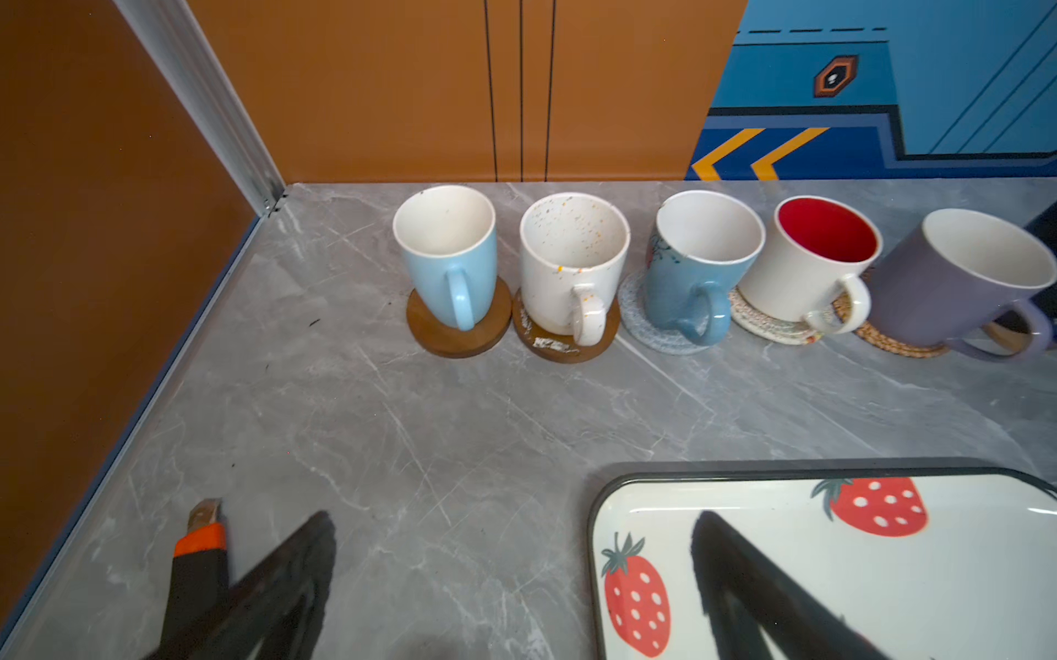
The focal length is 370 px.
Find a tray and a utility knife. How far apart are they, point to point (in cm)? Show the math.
Tray: pixel (659, 501), depth ≈ 27.5 cm
Utility knife: pixel (196, 548), depth ≈ 26.2 cm
Gap across the image ≈ 33.4 cm
Depth gap = 27.5 - 26.2 = 1.3 cm
Distance = √(gap across the image² + depth gap²) = √(33.4² + 1.3²) = 33.4 cm
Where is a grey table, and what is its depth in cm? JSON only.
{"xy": [458, 427], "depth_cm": 32.2}
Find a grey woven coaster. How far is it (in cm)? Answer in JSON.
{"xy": [634, 320], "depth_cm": 37.3}
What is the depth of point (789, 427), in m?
0.316
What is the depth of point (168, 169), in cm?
40.2
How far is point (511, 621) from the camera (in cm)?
24.5
